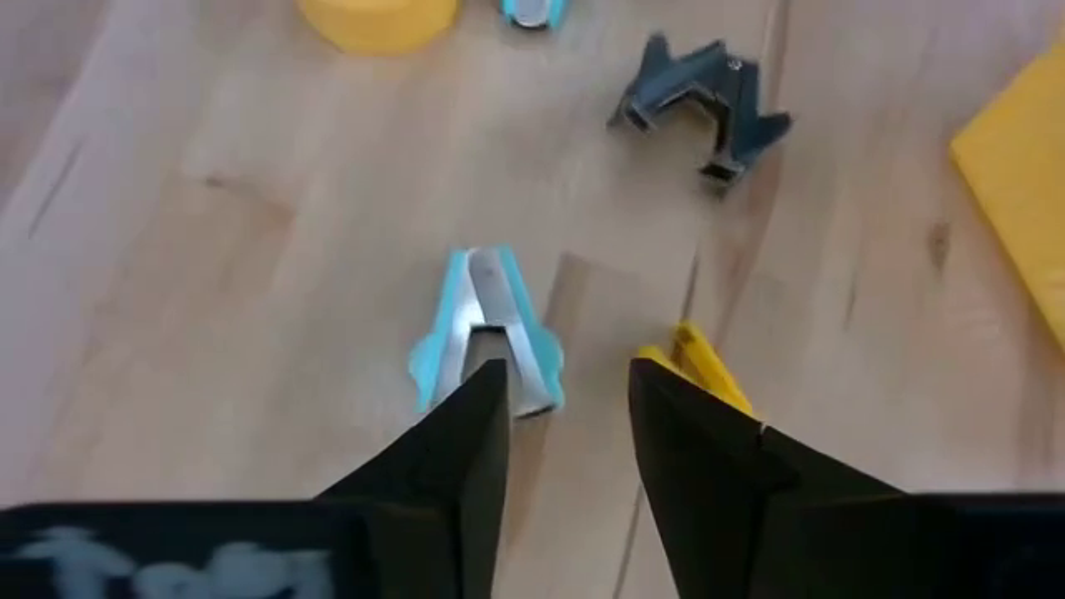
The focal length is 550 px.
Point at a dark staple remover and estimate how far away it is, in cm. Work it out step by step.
Position in the image: (708, 77)
Endpoints: (640, 66), (767, 145)
Apparent size = √((767 − 640)² + (145 − 66)²) = 150 px
True size ≈ 4.7 cm
Distance from the camera = focal length × true size / apparent size = 550 × 4.7 / 150 = 17.2 cm
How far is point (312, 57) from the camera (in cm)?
19.0
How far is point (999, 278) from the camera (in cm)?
18.8
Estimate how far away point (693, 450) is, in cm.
7.6
